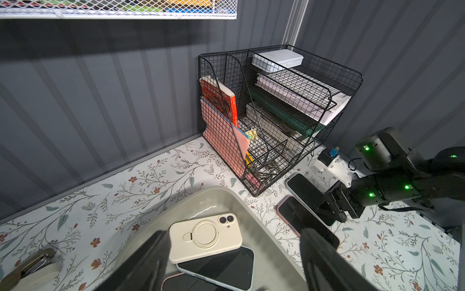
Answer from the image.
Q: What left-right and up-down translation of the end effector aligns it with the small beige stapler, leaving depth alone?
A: Left: 344 mm / down: 217 mm
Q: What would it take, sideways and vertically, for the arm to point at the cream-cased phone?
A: Left: 65 mm / down: 229 mm
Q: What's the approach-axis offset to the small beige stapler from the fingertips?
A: 109 mm
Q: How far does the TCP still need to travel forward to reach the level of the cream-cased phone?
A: 162 mm
